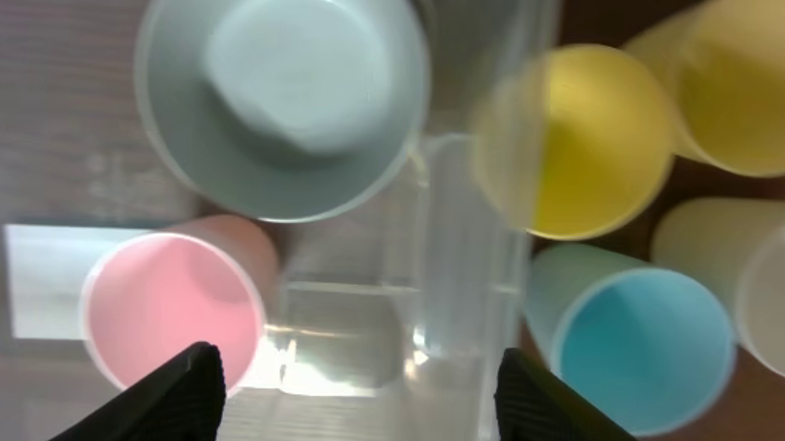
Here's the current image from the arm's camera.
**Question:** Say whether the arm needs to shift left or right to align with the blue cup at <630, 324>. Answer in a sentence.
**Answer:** To bring the tool in line with the blue cup at <630, 324>, nudge it right.

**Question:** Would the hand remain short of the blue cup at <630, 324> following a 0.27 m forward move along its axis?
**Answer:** no

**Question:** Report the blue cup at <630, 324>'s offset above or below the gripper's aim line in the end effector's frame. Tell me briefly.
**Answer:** The gripper should go 0.092 m down.

